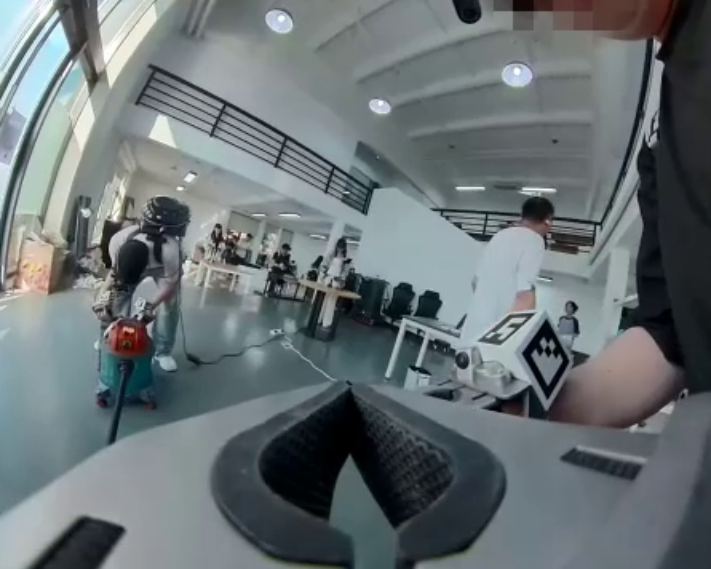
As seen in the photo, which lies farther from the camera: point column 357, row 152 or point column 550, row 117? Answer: Point column 357, row 152
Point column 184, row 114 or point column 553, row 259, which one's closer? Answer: Point column 184, row 114
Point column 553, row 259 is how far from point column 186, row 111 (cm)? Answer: 850 centimeters
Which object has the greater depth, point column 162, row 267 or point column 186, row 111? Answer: Point column 186, row 111
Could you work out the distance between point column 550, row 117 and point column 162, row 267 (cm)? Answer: 816 centimeters
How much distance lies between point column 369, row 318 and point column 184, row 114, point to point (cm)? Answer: 582 centimeters
